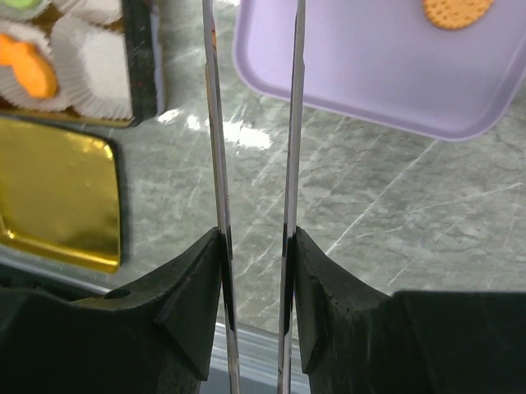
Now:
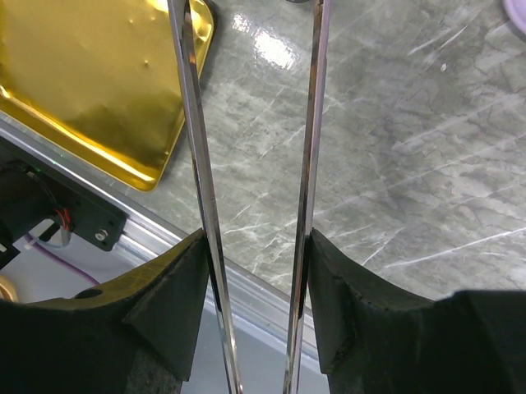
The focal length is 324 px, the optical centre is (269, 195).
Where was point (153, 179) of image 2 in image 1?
[117, 262]
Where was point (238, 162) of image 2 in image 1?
[167, 229]
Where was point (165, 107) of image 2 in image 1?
[108, 210]
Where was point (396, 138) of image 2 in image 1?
[250, 177]
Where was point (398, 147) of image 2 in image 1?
[254, 182]
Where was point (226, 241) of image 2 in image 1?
hidden
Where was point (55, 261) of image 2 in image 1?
hidden
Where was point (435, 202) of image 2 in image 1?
[301, 210]
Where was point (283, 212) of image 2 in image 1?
hidden
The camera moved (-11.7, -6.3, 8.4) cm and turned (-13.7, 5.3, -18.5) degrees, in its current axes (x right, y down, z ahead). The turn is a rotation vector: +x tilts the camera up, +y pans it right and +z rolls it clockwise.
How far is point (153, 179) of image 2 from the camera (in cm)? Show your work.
Match in image 1: (117, 262)
Lens distortion: small
With the camera's turn undone = (117, 262) rotated by (13.7, -5.3, 18.5) degrees = (78, 127)
Shift in x = 78 - 153 = -75 px
Pixels from centre = 78 - 269 = -191 px
Depth = (focal length * move right - pixels from centre * move ahead) / shift = (324 * (-11.7) - (-191) * 8.4) / (-75) = (-3790.8 - (-1604.4)) / (-75) = -2186.4 / (-75) = 29.2 cm
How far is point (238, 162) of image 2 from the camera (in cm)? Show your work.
Match in image 1: (167, 229)
Lens distortion: small
With the camera's turn undone = (167, 229) rotated by (13.7, -5.3, 18.5) degrees = (138, 111)
Shift in x = 138 - 238 = -100 px
Pixels from centre = 138 - 269 = -131 px
Depth = (focal length * move right - pixels from centre * move ahead) / shift = (324 * (-11.7) - (-131) * 8.4) / (-100) = (-3790.8 - (-1100.4)) / (-100) = -2690.4 / (-100) = 26.9 cm
